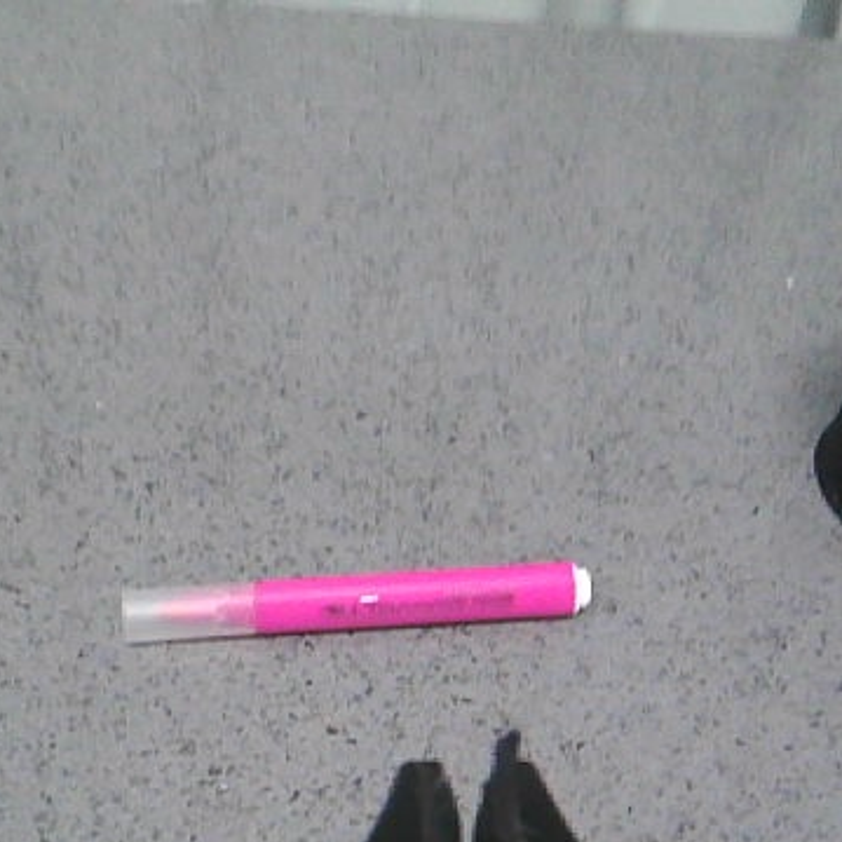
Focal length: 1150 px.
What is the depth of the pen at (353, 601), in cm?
32.1
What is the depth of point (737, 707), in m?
0.33
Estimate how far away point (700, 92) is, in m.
0.55
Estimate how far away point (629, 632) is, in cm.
34.4
